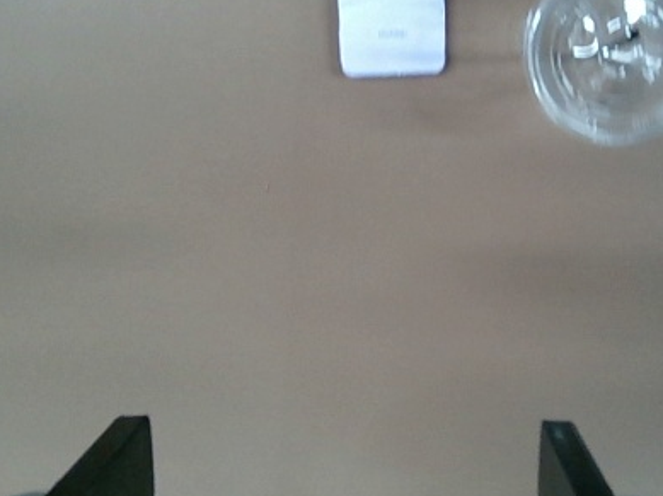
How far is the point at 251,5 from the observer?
1.538 ft

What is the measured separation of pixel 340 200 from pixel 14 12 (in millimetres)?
272

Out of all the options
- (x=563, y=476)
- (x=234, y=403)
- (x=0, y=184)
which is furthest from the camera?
(x=234, y=403)

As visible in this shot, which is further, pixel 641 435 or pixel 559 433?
pixel 641 435

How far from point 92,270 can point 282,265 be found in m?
0.15

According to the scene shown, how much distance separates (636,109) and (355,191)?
0.751 feet

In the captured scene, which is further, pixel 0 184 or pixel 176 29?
pixel 0 184

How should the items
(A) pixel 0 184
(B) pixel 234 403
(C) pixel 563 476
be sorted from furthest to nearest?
(B) pixel 234 403 → (A) pixel 0 184 → (C) pixel 563 476

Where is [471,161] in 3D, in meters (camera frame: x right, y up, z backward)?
(0.107, 0.066, -0.493)

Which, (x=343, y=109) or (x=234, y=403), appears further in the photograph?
(x=234, y=403)

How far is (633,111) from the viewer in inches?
13.14

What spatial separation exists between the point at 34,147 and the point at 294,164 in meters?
0.20

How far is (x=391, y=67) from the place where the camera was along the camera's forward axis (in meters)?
0.46

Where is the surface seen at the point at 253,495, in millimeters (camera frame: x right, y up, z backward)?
(-68, -220, -616)

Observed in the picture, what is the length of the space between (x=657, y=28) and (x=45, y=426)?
0.57m

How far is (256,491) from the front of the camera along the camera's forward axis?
0.61 m

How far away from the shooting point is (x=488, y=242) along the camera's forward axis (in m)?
0.51

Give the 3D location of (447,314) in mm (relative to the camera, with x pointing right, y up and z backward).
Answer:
(95, -54, -538)

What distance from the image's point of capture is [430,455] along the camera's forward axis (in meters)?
0.59

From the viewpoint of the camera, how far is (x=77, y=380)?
0.59 m

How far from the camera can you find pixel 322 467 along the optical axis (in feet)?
1.97

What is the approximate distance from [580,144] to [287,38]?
233 mm

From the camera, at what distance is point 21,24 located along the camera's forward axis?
1.602ft
